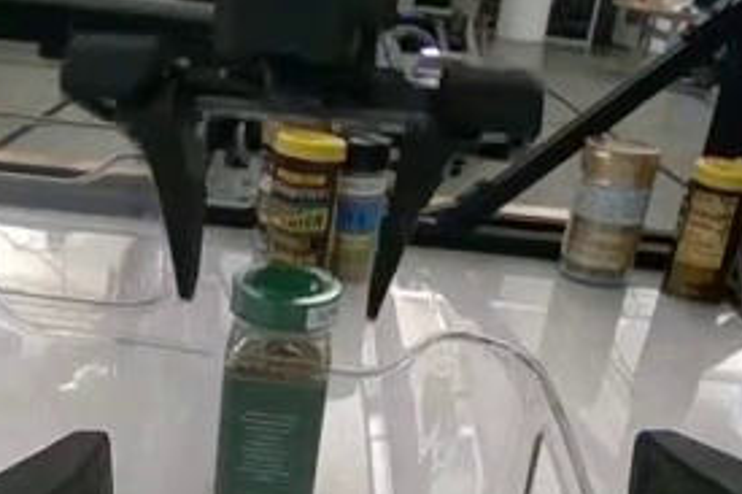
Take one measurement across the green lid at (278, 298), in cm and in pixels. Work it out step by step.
True size ≈ 4.2 cm
Endpoints: (233, 298), (338, 298)
Size in pixels = 338 - 233 = 105 px
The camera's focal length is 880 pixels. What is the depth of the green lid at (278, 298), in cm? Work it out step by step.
Distance = focal length × true size / size in pixels = 880 × 4.2 / 105 = 35.2 cm
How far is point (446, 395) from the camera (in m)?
0.501
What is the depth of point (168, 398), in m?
0.467
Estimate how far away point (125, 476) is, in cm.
40.0
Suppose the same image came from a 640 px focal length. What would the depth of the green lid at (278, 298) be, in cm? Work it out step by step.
Distance = focal length × true size / size in pixels = 640 × 4.2 / 105 = 25.6 cm
